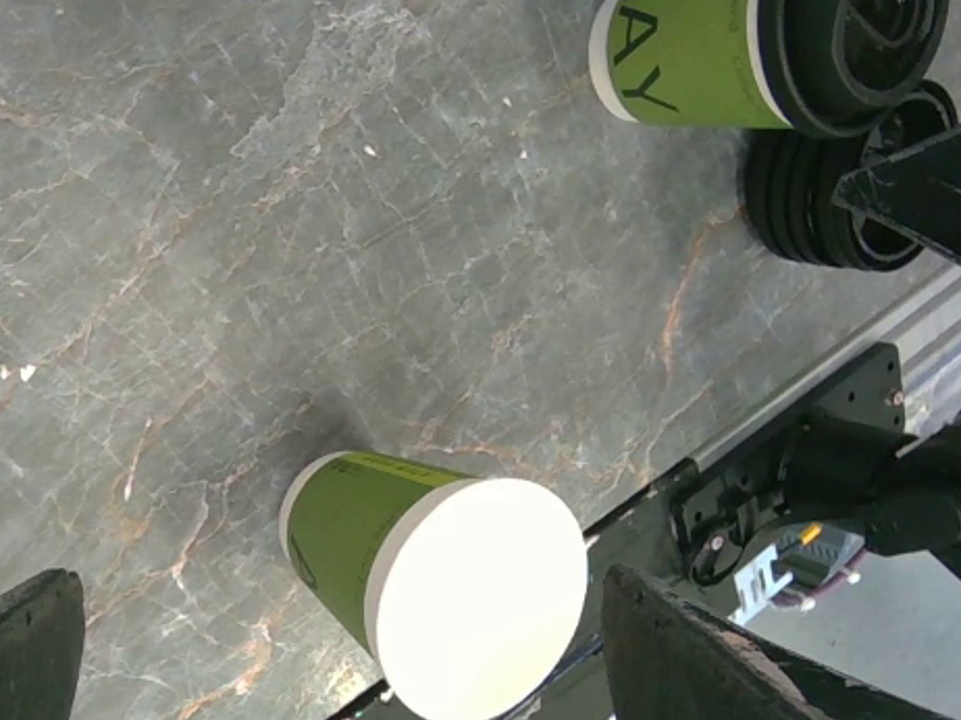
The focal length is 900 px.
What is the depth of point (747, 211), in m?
0.479
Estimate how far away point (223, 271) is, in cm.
35.0
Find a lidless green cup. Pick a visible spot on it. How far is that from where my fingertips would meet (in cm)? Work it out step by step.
Where the fingertips would meet: pixel (337, 583), depth ≈ 14.9 cm
Lidless green cup: pixel (435, 552), depth ≈ 29.4 cm
Ahead = object depth - fingertip depth = 29.4 - 14.9 = 14.5 cm
Right of the fingertips ≈ 3.0 cm
Down from the fingertips ≈ 0.8 cm
Distance = sqrt(ahead^2 + right^2 + down^2) = sqrt(14.5^2 + 3.0^2 + 0.8^2) = 14.8 cm
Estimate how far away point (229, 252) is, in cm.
35.0
